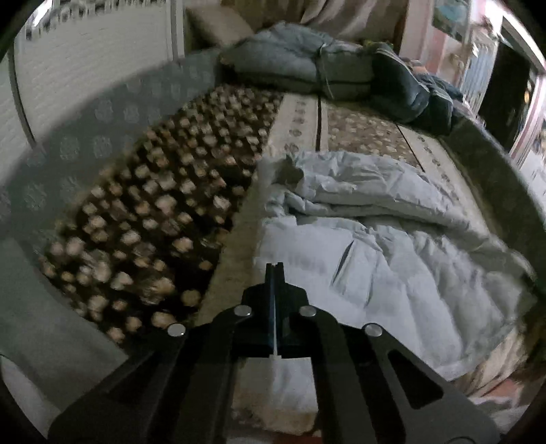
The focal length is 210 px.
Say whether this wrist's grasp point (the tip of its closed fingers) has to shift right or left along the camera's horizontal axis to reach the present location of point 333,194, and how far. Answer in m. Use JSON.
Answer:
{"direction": "right", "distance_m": 0.107}

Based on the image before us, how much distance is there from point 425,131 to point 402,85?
0.996 ft

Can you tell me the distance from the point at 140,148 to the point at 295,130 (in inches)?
21.77

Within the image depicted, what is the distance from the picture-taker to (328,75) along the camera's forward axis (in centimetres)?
92.2

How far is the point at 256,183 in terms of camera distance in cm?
51.6

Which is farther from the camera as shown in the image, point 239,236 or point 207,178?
point 207,178

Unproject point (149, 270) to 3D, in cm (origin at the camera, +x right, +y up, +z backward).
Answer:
(-23.6, -10.3, -34.3)

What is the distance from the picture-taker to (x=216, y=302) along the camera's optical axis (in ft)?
1.075

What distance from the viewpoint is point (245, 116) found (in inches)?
30.13

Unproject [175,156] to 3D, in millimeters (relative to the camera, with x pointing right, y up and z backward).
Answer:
(-293, 183, -571)

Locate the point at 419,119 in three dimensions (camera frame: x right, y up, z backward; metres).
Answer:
(0.811, 0.536, -0.850)

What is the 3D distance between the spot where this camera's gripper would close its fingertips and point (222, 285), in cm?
25.0

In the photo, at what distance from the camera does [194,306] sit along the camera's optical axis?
318 millimetres

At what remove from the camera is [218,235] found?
1.337 ft

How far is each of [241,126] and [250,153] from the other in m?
0.184

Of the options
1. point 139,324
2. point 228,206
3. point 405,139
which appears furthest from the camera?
point 405,139

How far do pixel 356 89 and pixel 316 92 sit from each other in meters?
0.228

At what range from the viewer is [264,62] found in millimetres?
929

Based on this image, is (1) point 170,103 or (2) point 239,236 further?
(1) point 170,103

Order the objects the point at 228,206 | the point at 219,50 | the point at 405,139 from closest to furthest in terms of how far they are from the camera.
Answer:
the point at 228,206 → the point at 405,139 → the point at 219,50

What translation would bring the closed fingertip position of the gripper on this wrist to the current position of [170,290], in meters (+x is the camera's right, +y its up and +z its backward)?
(-0.183, -0.097, -0.199)

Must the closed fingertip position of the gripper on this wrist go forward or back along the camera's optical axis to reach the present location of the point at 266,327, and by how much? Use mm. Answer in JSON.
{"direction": "back", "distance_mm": 62}

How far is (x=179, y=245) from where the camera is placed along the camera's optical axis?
15.25 inches

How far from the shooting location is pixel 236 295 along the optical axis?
33.8 cm

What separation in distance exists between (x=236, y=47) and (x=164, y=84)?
1.812 ft

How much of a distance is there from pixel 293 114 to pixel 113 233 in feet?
2.542

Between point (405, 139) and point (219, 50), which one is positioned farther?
point (219, 50)
